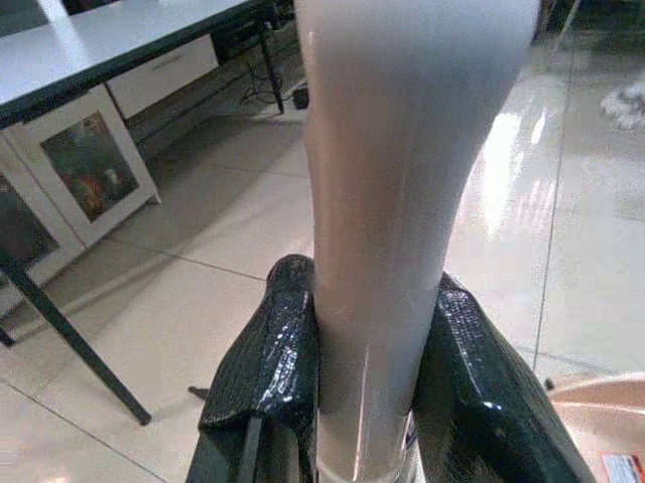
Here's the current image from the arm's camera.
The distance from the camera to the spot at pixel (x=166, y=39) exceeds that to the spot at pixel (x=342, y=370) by 24.1 inches.
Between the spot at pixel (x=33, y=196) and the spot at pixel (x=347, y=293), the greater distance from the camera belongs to the spot at pixel (x=33, y=196).
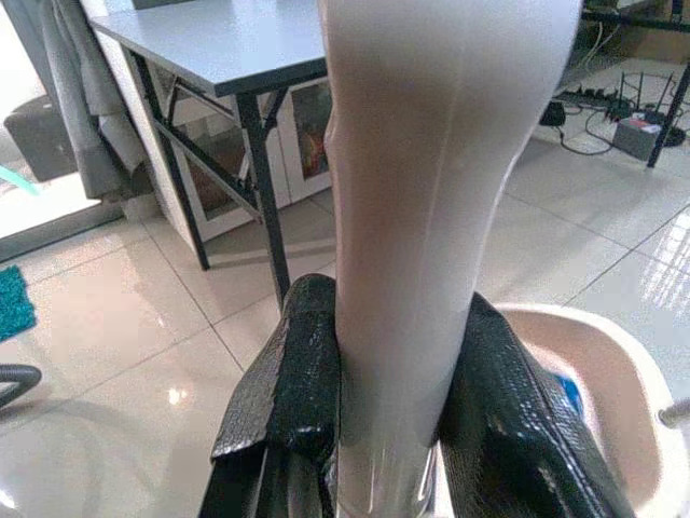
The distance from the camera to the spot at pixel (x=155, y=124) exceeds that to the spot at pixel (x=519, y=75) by 36.5 inches.
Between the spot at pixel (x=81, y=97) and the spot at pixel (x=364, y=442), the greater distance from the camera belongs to the spot at pixel (x=81, y=97).
